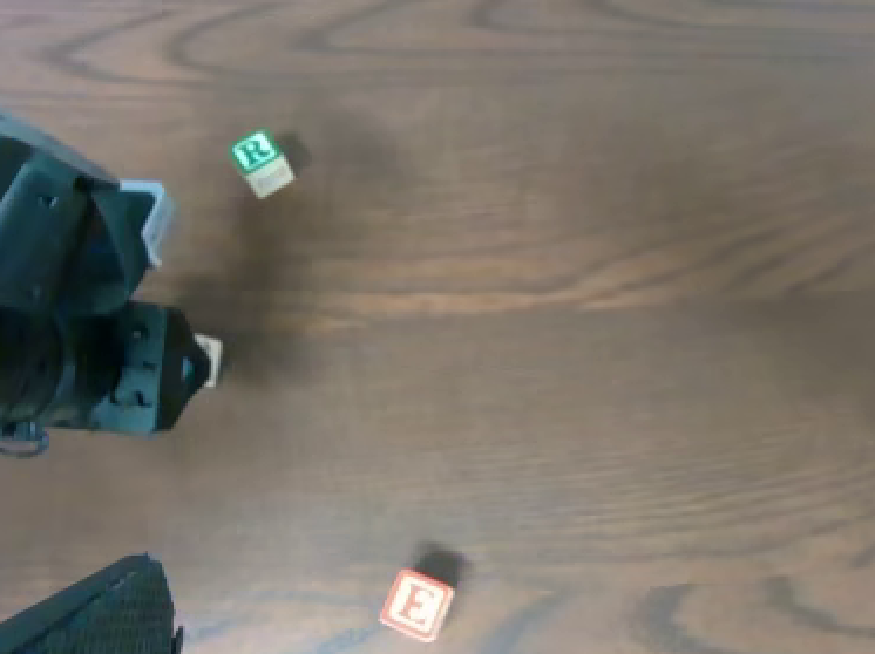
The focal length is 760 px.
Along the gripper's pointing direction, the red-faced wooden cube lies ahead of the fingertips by 24.8 cm.
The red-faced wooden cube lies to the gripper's left.
